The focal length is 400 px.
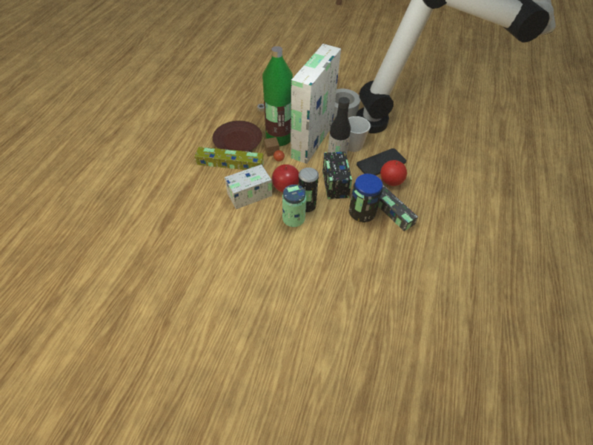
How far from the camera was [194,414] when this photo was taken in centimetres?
82.3

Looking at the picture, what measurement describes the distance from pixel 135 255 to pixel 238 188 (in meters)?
0.324

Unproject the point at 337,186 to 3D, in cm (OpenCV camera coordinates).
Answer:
(11.7, -10.2, 114.1)

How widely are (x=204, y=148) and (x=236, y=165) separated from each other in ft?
0.385

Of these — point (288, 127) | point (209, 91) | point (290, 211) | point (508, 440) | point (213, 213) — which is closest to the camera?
point (508, 440)

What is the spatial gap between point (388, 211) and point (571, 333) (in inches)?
20.53

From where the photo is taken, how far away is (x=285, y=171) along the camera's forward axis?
1141mm

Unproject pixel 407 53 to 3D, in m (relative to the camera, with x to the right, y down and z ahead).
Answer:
(0.323, -0.494, 1.171)

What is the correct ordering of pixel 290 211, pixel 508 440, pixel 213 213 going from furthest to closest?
1. pixel 213 213
2. pixel 290 211
3. pixel 508 440

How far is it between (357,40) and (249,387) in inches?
58.38

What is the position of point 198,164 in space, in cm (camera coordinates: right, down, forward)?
(-30.7, -18.2, 125.6)

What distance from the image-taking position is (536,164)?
1287 mm

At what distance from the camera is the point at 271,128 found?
1.267m

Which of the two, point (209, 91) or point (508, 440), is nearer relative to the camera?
point (508, 440)

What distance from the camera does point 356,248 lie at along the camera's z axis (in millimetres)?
1078

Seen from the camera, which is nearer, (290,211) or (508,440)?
(508,440)

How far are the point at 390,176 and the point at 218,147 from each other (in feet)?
1.785

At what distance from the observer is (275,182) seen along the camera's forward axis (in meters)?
1.153

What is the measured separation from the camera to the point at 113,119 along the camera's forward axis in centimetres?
138.6

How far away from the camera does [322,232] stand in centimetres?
110.9

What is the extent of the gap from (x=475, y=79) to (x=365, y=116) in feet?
1.812

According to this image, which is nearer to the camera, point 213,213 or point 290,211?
point 290,211

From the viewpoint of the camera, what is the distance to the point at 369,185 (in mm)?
1048
